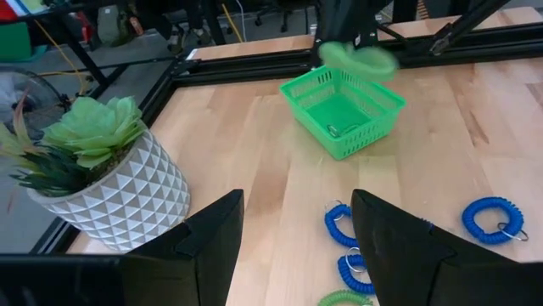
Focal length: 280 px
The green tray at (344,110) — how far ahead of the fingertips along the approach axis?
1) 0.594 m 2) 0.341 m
2
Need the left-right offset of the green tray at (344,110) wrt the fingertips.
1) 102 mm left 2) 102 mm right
2
